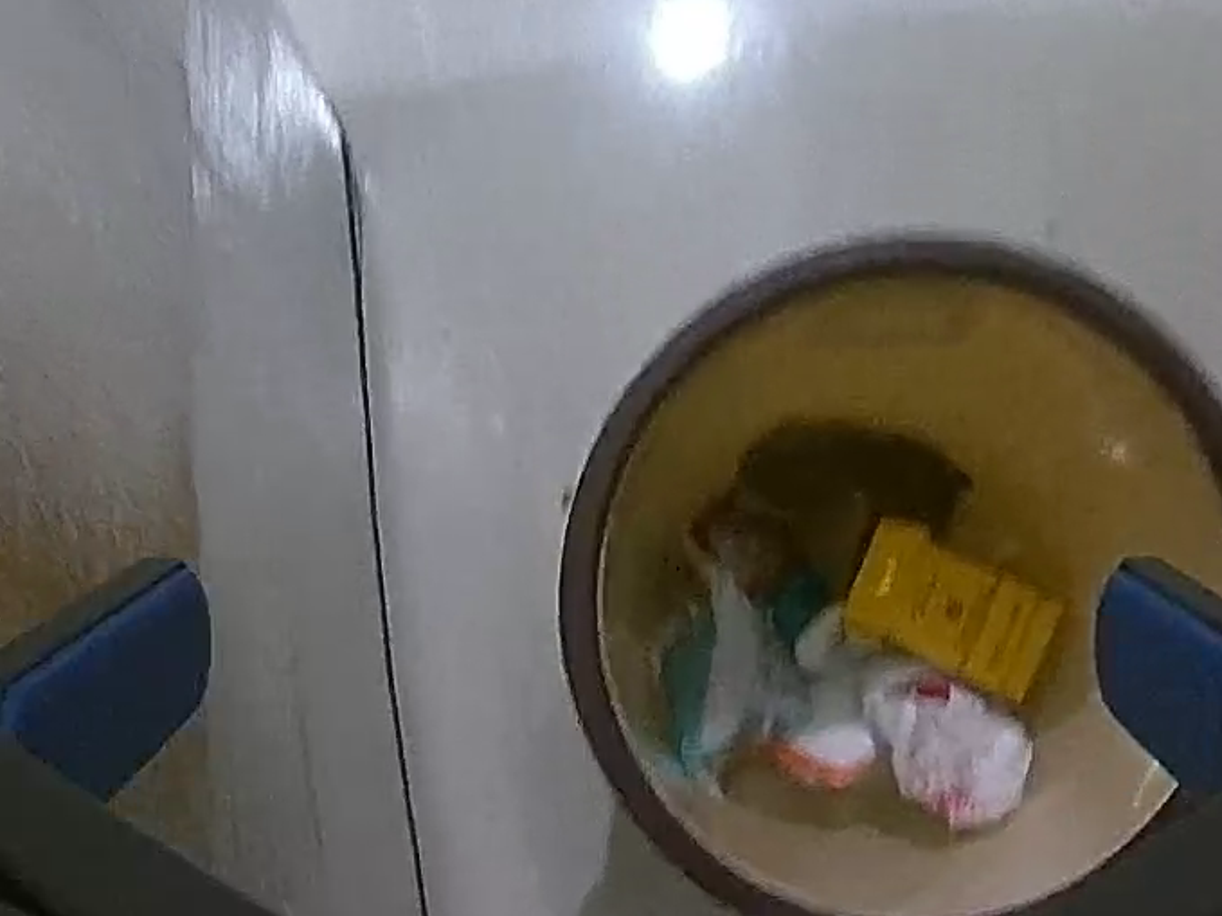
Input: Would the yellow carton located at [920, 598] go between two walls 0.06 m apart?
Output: yes
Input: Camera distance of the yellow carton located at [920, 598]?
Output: From the viewpoint of this photo, the yellow carton located at [920, 598] is 58.5 cm away.
